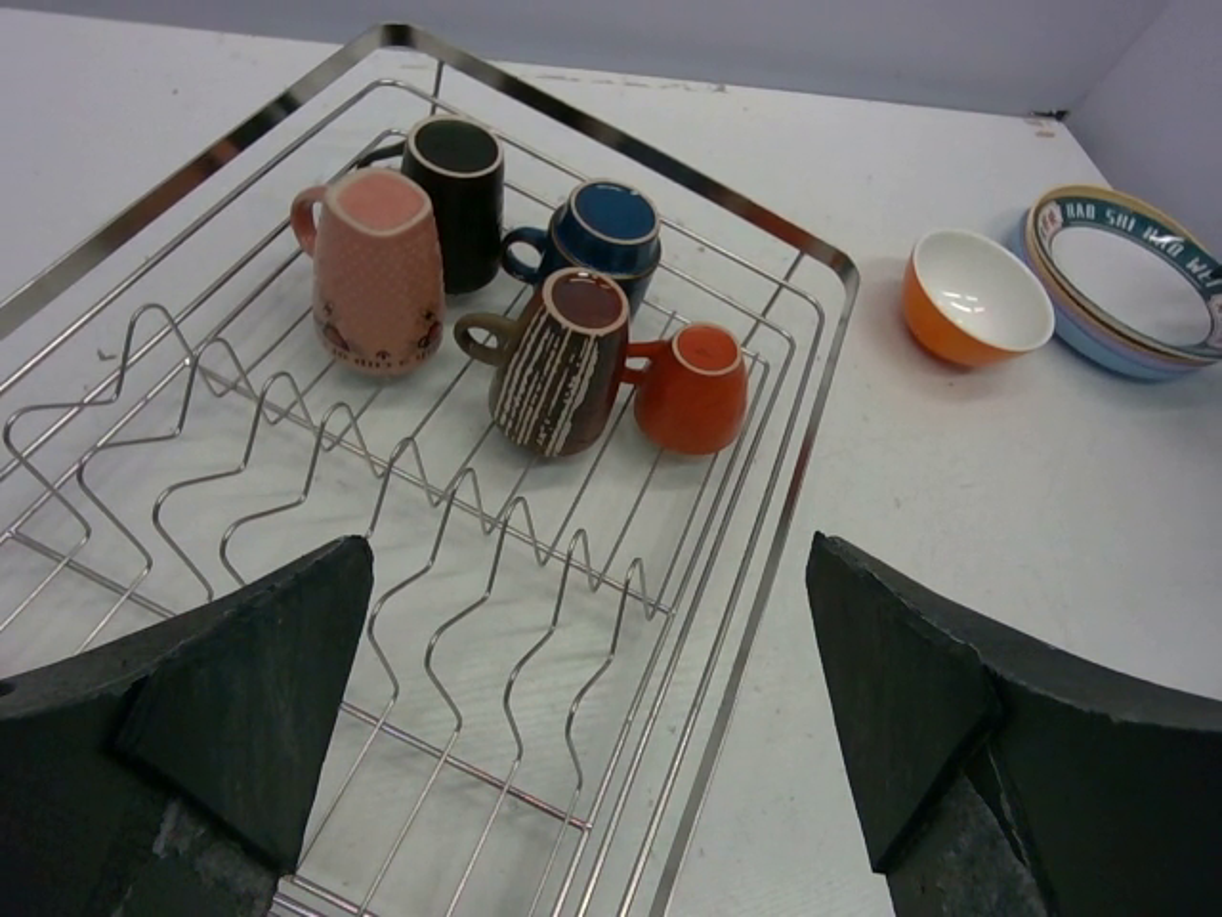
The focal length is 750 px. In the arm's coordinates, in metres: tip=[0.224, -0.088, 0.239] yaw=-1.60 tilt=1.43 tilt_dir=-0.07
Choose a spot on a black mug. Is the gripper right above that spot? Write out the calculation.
Black mug: at (451, 153)
Where the gripper would land: (466, 790)
Gap right in the image: about -0.049 m
Gap up in the image: about 0.282 m
Image right, in the arm's axes = (cos(yaw), sin(yaw)) = (cos(-1.60), sin(-1.60)) = (-0.029, -1.000)
Image up, in the arm's axes = (-sin(yaw), cos(yaw)) = (1.000, -0.029)
Move = gap right * image right + gap up * image up = -0.049 * (-0.029, -1.000) + 0.282 * (1.000, -0.029) = (0.283, 0.041) m
Target = tip + move = (0.224, -0.088) + (0.283, 0.041) = (0.507, -0.047) m
Distance to move = sqrt(0.283^2 + 0.041^2) = 0.286 m
Lined up (within 0.02 m)? 0.286 >= 0.02, so no
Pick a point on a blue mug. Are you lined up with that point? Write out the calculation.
Blue mug: at (604, 230)
Where the gripper would land: (466, 790)
Gap right in the image: about 0.032 m
Gap up in the image: about 0.250 m
Image right, in the arm's axes = (cos(yaw), sin(yaw)) = (cos(-1.60), sin(-1.60)) = (-0.029, -1.000)
Image up, in the arm's axes = (-sin(yaw), cos(yaw)) = (1.000, -0.029)
Move = gap right * image right + gap up * image up = 0.032 * (-0.029, -1.000) + 0.250 * (1.000, -0.029) = (0.249, -0.039) m
Target = tip + move = (0.224, -0.088) + (0.249, -0.039) = (0.473, -0.127) m
Distance to move = sqrt(0.249^2 + (-0.039)^2) = 0.252 m
Lined up (within 0.02 m)? 0.252 >= 0.02, so no
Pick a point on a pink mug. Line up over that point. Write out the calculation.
Pink mug: at (379, 297)
Where the gripper would land: (466, 790)
Gap right in the image: about -0.071 m
Gap up in the image: about 0.199 m
Image right, in the arm's axes = (cos(yaw), sin(yaw)) = (cos(-1.60), sin(-1.60)) = (-0.029, -1.000)
Image up, in the arm's axes = (-sin(yaw), cos(yaw)) = (1.000, -0.029)
Move = gap right * image right + gap up * image up = -0.071 * (-0.029, -1.000) + 0.199 * (1.000, -0.029) = (0.201, 0.065) m
Target = tip + move = (0.224, -0.088) + (0.201, 0.065) = (0.425, -0.023) m
Distance to move = sqrt(0.201^2 + 0.065^2) = 0.211 m
Lined up to begin with (within 0.02 m)? 0.211 >= 0.02, so no
